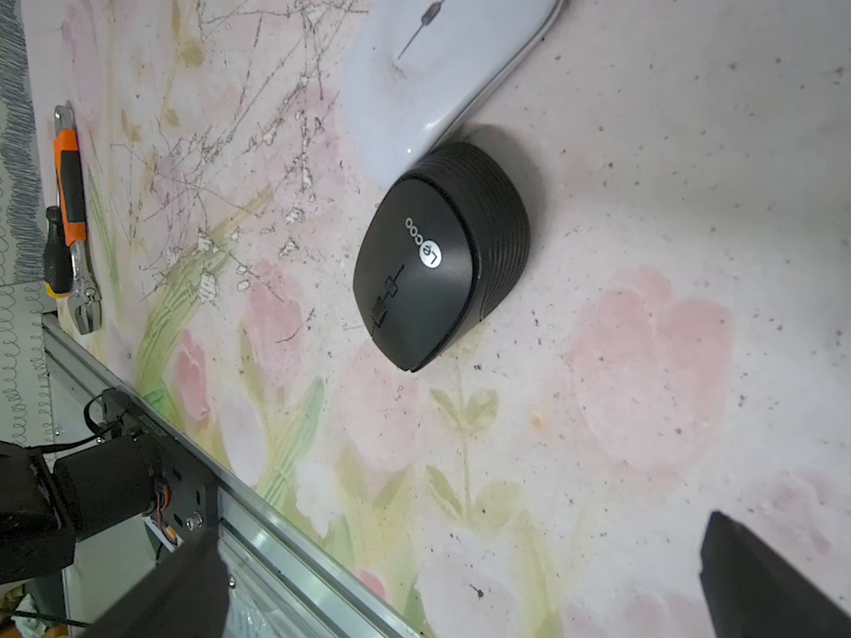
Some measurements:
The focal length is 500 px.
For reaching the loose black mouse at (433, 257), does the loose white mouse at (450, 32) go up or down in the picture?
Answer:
down
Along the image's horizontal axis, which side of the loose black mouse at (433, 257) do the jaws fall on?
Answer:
right
